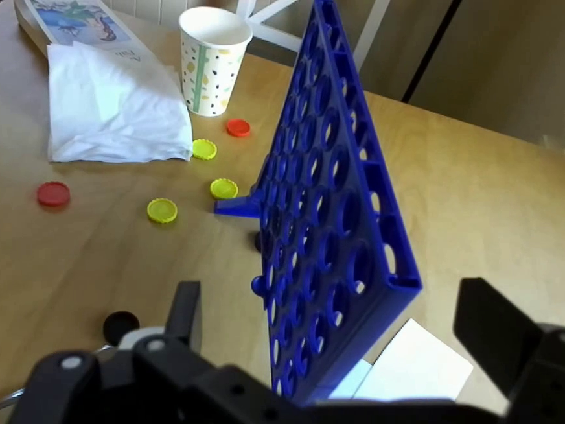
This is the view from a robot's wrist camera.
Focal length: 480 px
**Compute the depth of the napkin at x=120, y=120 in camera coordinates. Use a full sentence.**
Looking through the camera, the napkin at x=120, y=120 is about 58.8 cm away.

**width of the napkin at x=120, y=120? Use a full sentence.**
The span of the napkin at x=120, y=120 from edge to edge is 16.3 cm.

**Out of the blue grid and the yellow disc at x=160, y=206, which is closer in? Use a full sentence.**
The nearer to the camera, of the blue grid and the yellow disc at x=160, y=206, is the blue grid.

